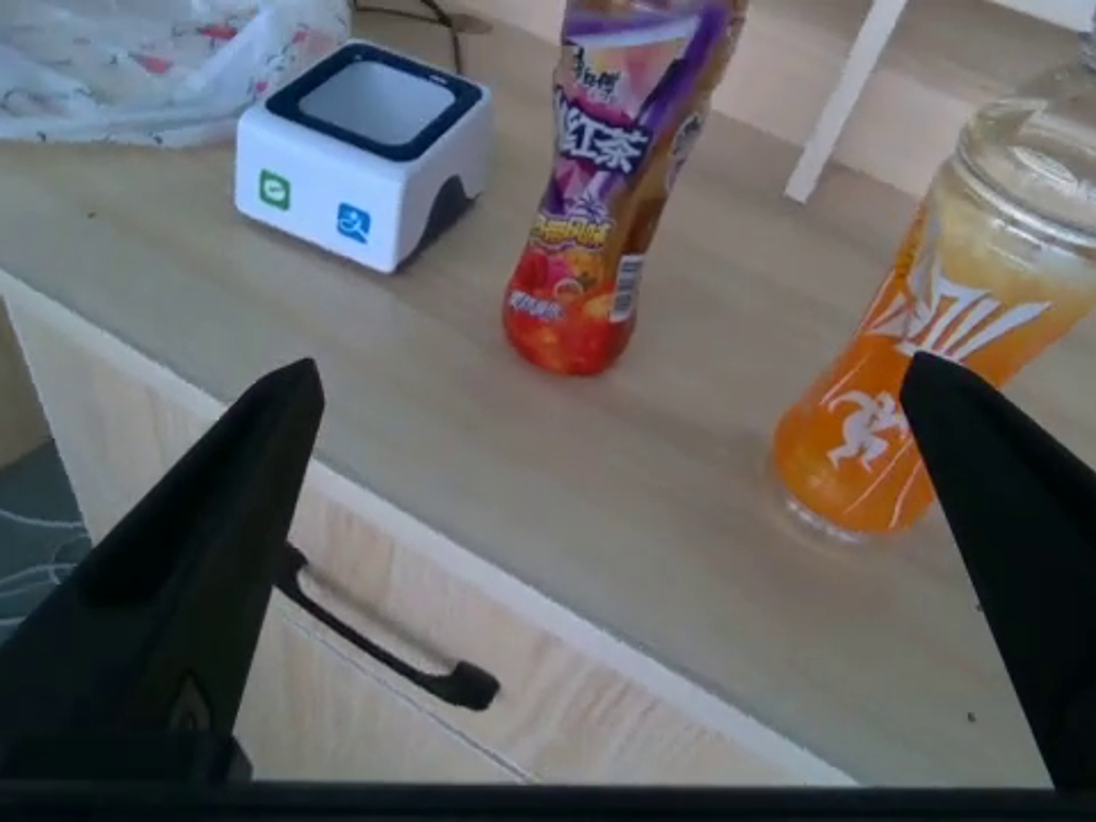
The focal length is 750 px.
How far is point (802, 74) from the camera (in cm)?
60.7
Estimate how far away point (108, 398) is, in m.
0.360
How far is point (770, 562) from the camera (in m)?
0.311
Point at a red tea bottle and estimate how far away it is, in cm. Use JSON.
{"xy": [601, 183], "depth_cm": 29.4}
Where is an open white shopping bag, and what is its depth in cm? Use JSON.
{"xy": [39, 69], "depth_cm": 46.4}
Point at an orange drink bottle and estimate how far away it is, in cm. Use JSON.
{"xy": [980, 286], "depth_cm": 23.6}
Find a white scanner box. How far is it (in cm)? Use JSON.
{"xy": [361, 154], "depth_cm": 36.3}
